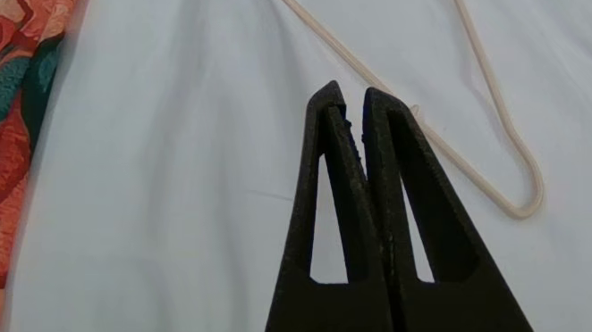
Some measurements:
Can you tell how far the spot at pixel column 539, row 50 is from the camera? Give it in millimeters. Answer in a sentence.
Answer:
Relative to the camera, the spot at pixel column 539, row 50 sits at a depth of 291 mm.
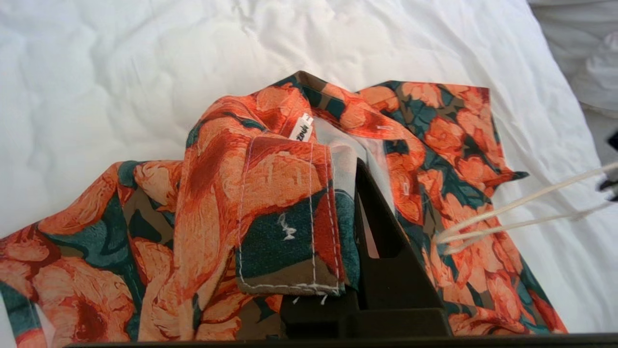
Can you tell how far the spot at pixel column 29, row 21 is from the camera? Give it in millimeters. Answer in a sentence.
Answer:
Relative to the camera, the spot at pixel column 29, row 21 sits at a depth of 332 mm.
